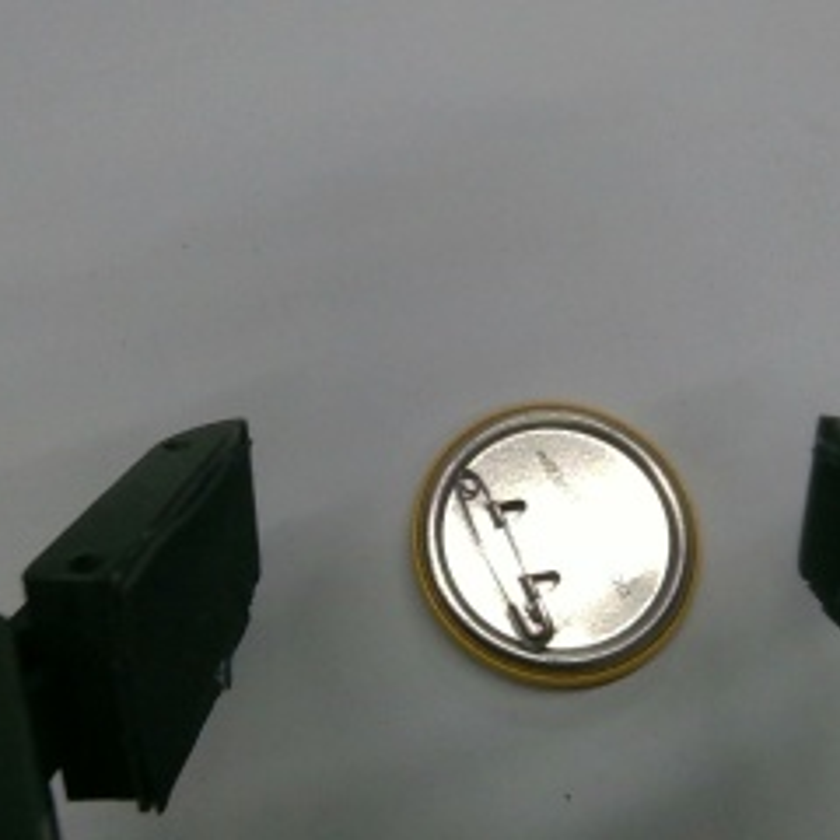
10 cm wide hole, the round metal pin badge pass or not
Reply YES or NO. YES
